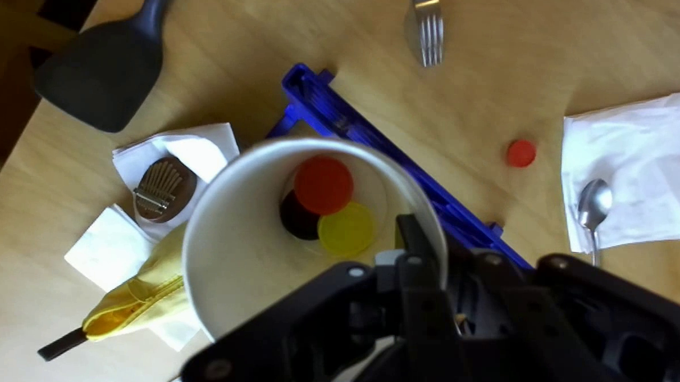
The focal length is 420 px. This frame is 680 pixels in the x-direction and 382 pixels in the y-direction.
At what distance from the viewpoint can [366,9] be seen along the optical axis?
1.472 ft

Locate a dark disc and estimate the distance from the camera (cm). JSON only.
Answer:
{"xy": [296, 218], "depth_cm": 22.7}

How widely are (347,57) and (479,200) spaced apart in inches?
8.68

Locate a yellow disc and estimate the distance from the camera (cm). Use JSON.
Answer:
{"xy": [346, 229], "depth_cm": 22.2}

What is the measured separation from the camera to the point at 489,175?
0.478 meters

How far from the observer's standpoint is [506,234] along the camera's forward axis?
48.9 cm

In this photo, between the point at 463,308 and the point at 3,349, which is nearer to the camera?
the point at 463,308

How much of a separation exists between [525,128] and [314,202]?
0.353 m

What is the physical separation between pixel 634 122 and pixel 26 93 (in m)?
1.413

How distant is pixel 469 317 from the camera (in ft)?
0.417

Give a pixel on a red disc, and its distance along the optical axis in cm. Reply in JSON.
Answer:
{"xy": [521, 152], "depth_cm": 47.2}

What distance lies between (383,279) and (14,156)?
49.0 cm

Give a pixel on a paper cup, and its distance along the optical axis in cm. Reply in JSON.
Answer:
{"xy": [225, 258], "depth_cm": 17.9}

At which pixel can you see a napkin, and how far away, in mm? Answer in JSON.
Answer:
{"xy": [652, 166], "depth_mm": 476}

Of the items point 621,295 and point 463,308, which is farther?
point 463,308

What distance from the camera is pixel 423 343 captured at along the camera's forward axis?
0.085 meters

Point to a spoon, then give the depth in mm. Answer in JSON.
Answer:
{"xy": [595, 201], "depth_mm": 476}

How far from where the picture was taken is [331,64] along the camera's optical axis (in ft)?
1.496

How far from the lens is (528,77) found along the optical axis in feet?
1.525

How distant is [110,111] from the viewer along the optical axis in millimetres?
411

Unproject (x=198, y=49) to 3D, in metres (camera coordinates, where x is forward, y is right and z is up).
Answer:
(0.447, -0.150, 0.151)

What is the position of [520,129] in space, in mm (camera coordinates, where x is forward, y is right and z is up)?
(472, 206, 70)

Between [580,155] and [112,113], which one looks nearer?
[112,113]
